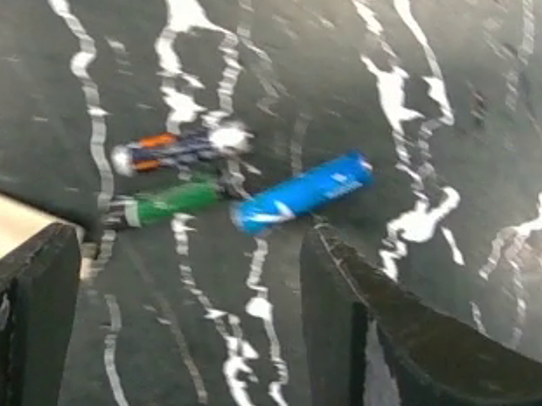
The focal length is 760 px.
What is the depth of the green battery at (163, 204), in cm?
25.7
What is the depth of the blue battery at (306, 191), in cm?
22.5
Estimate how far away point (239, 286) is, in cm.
24.5
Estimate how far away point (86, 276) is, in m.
0.256
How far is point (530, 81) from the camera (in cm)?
21.6
